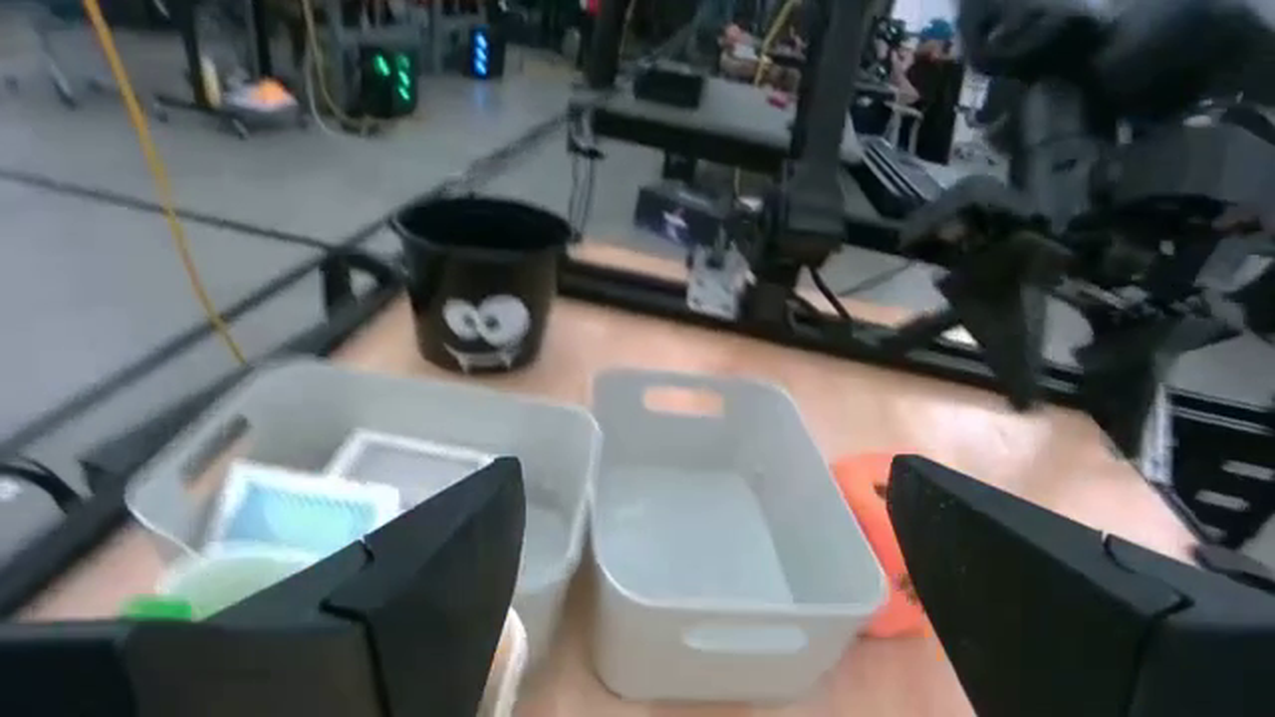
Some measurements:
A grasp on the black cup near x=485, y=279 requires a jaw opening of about 0.120 m.
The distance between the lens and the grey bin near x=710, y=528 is 0.431 m.
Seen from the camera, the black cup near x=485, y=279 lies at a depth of 0.491 m.
